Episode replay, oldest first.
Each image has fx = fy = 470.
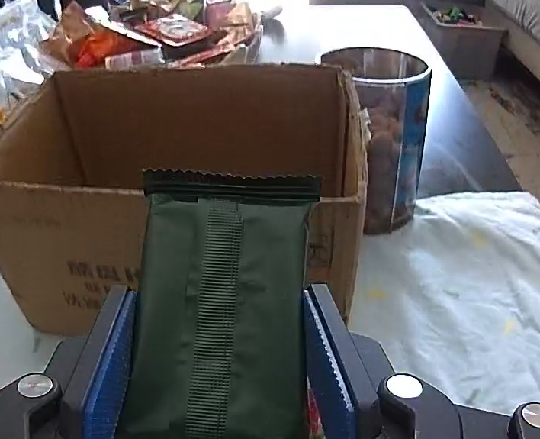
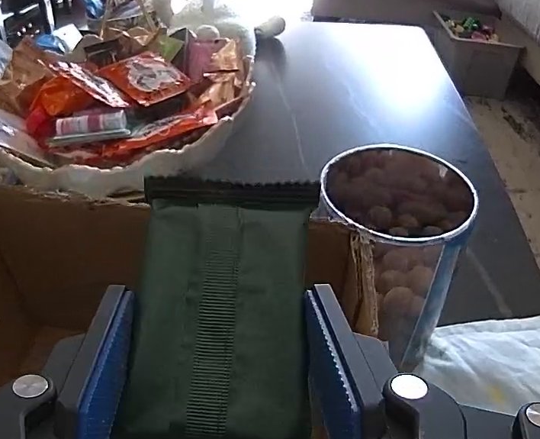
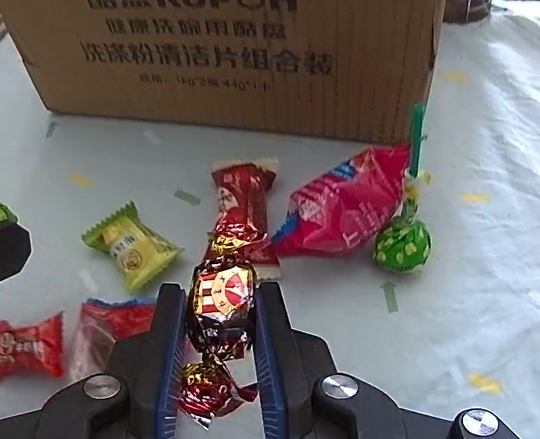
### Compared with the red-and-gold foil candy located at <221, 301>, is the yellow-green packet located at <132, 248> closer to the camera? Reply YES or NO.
NO

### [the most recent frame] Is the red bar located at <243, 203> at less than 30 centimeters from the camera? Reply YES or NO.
YES

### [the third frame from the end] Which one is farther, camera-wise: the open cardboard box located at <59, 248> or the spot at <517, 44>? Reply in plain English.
Looks like the spot at <517, 44>.

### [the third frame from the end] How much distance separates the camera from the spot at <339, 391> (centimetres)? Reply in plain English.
Maybe 8.5 centimeters.

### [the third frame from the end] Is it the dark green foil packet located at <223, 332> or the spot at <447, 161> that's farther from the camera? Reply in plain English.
The spot at <447, 161> is further.

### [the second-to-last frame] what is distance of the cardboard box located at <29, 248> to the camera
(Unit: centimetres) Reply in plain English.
It's roughly 26.7 centimeters from the lens.

